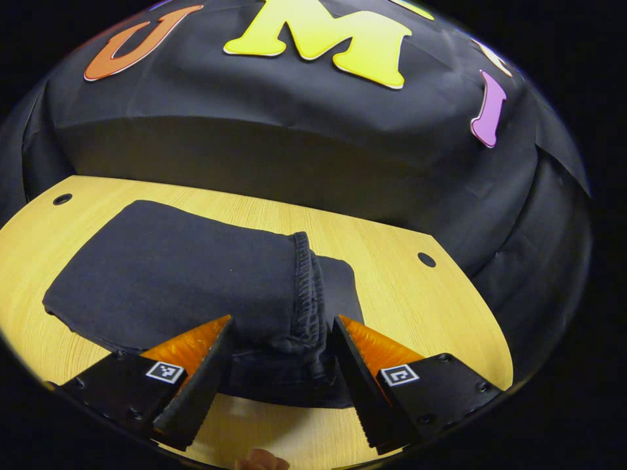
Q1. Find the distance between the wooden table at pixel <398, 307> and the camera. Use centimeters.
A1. 26.8 centimeters

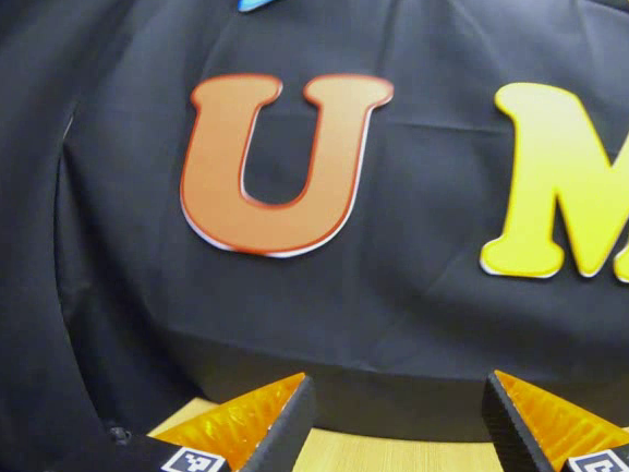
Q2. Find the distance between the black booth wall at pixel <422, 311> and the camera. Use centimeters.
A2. 39.5 centimeters

